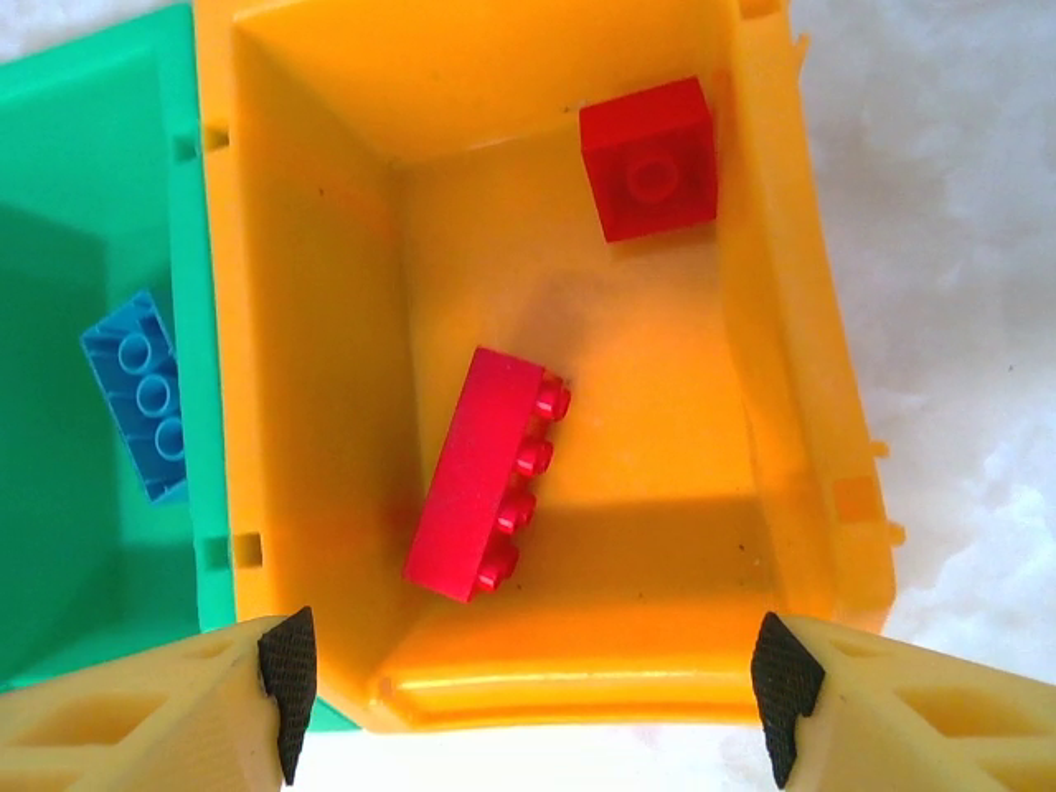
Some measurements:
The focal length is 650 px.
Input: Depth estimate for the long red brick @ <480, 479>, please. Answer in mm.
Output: 168 mm.
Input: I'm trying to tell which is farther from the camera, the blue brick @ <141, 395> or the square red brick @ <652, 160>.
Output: The blue brick.
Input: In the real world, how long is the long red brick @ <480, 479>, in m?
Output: 0.064 m.
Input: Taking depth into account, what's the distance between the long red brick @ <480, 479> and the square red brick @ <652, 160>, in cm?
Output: 9.3 cm.
